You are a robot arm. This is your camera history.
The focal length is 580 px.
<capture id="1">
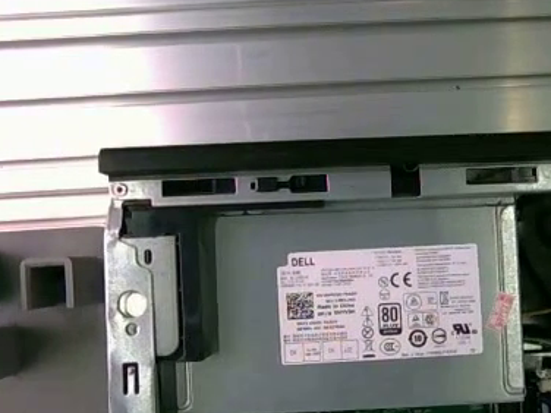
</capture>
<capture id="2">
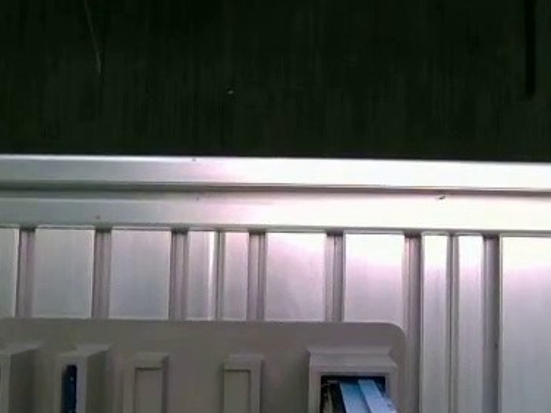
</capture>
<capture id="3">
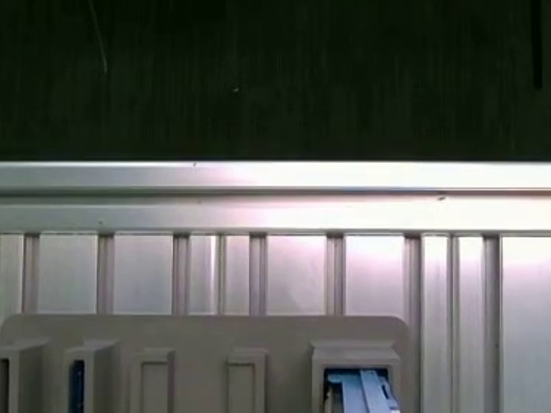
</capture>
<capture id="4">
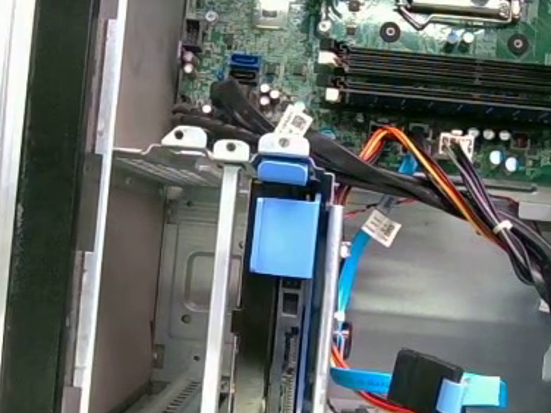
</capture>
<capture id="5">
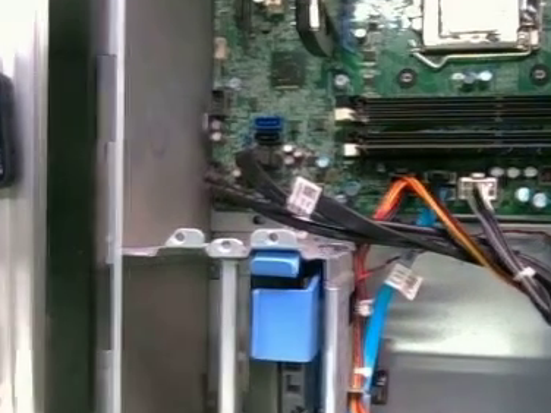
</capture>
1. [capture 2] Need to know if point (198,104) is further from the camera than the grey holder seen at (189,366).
yes
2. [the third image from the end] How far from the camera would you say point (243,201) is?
29.8 centimetres
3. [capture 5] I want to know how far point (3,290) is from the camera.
42.1 centimetres
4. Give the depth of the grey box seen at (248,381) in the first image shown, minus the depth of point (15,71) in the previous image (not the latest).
-16.0 centimetres
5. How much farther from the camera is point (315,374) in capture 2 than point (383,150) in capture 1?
4.3 centimetres
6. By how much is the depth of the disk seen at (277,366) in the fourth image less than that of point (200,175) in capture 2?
9.4 centimetres
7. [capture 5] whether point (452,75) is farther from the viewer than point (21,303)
no
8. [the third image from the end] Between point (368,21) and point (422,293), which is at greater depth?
point (368,21)
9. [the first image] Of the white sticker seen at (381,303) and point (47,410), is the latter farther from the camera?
yes
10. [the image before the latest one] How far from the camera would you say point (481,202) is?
27.9 centimetres
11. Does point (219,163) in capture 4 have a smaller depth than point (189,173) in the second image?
yes
